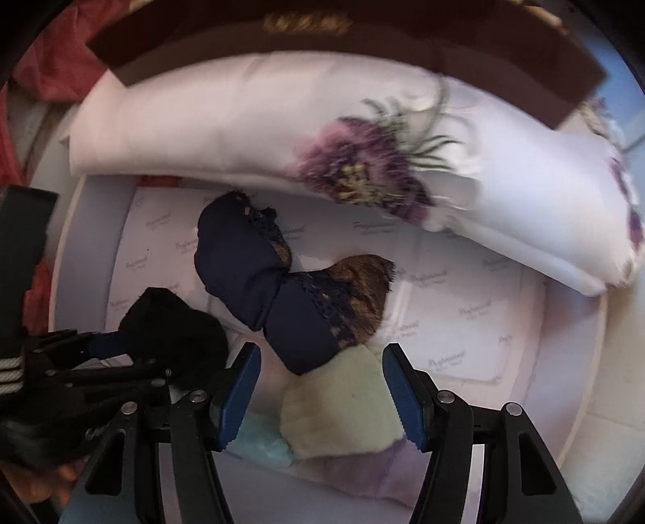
Estimate the camera's range to pixel [130, 150]. Measure in meters. 0.088 m.
From the camera's viewpoint, is pixel [423, 219] closer in than pixel [379, 85]? No.
How far away does pixel [371, 161] sit from the point where this was shot in meters? 0.073 m.
From where this photo was taken, how far away is pixel [477, 181] in meters? 0.065 m.
how far between pixel [477, 181] and pixel [371, 161]
Measure in meters. 0.036 m.
I'd like the distance from the camera to pixel [194, 132]. Measure in meters. 0.079 m.
Could you tell me how far apart pixel [194, 132] and pixel [423, 219] really are in meters? 0.096 m.
is pixel [416, 208] further away than 0.039 m from cam Yes.
